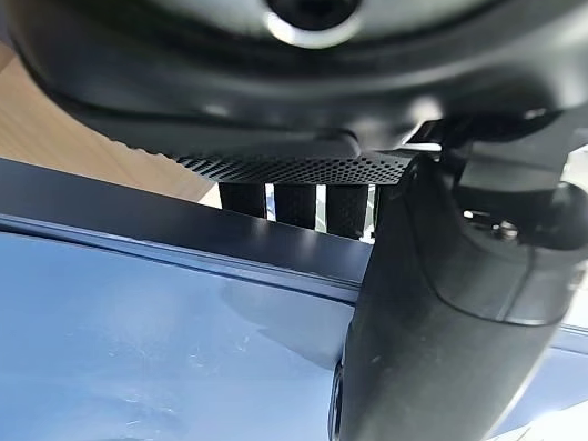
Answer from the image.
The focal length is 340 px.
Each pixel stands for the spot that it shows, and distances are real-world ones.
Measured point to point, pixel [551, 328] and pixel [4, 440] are 19.9 cm apart.
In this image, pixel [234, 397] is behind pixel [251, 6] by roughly 9.7 cm.
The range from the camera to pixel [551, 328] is 5.6 cm.
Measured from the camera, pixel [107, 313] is 11.4 cm away.
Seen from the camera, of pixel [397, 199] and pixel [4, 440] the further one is pixel [4, 440].
